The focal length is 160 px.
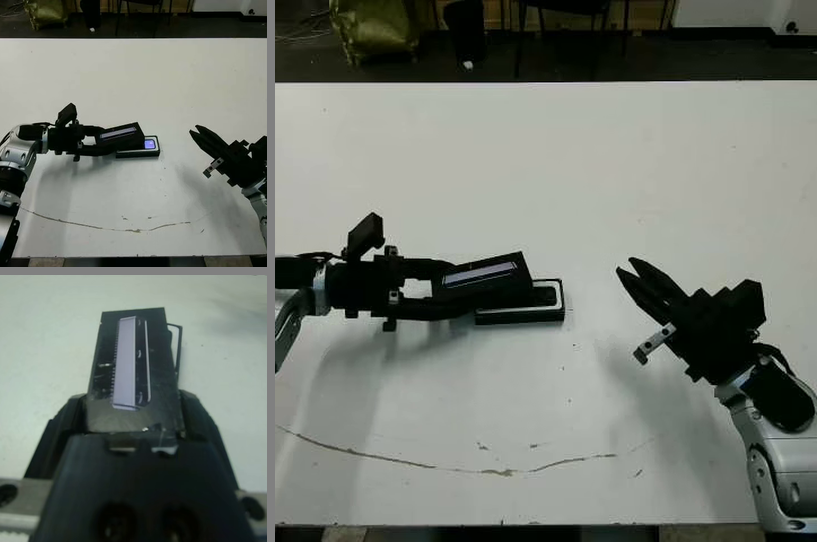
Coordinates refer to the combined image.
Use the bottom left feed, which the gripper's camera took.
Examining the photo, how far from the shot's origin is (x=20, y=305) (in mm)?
218

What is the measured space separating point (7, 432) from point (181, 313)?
26.7 centimetres

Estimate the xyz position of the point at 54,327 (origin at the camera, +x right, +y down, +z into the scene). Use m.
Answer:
(-0.098, -0.100, 0.201)

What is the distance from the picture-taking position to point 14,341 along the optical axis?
18.1cm

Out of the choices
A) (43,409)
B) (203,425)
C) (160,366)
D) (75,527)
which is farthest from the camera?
(43,409)

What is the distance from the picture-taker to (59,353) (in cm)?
17.8

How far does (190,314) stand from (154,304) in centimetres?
5.7

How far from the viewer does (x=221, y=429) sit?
0.478 feet

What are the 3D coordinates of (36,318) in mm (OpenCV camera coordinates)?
(-123, -115, 207)

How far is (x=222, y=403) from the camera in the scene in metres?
0.162

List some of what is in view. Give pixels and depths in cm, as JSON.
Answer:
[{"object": "box", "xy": [159, 358], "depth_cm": 10.6}]

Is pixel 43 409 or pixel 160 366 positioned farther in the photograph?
pixel 43 409

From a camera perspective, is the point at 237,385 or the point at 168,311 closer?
the point at 237,385

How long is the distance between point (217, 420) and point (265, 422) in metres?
0.046

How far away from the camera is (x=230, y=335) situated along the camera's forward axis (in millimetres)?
229

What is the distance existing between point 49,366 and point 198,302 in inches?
10.23

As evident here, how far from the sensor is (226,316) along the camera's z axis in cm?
25.8

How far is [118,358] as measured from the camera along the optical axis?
0.108 meters
